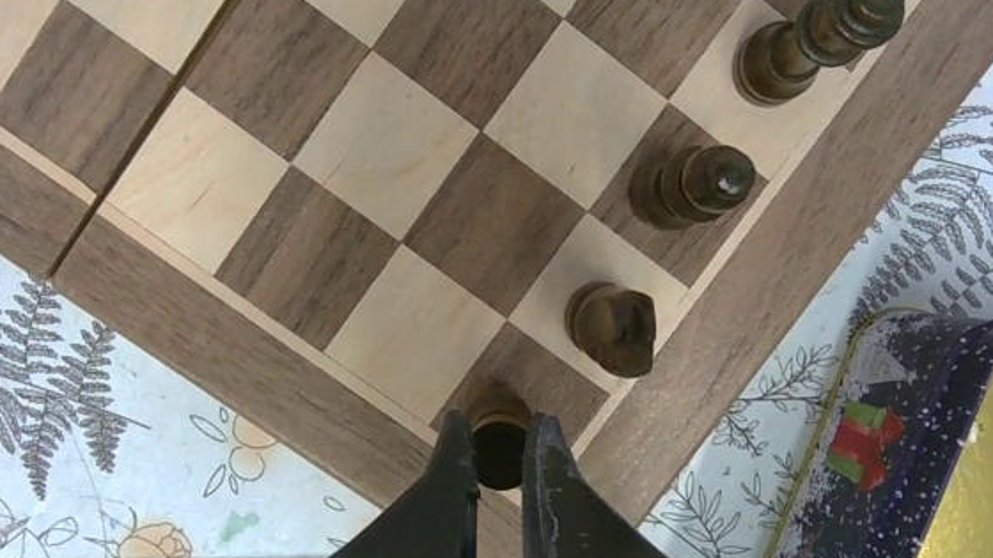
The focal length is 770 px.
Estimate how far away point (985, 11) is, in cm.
17.4
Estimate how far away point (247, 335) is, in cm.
17.4
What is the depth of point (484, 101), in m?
0.17
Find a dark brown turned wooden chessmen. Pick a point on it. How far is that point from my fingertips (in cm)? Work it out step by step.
Where the fingertips would meet: at (508, 432), depth ≈ 14.9 cm
Dark brown turned wooden chessmen: at (846, 23), depth ≈ 12.9 cm
Ahead = object depth - fingertip depth = 12.9 - 14.9 = -2.0 cm
Right of the fingertips ≈ 5.7 cm
Down from the fingertips ≈ -7.2 cm
Straight-line distance = √(ahead² + right² + down²) = √((-2.0)² + 5.7² + (-7.2)²) = 9.4 cm
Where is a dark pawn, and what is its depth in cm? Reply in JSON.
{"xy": [690, 188], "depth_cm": 14.1}
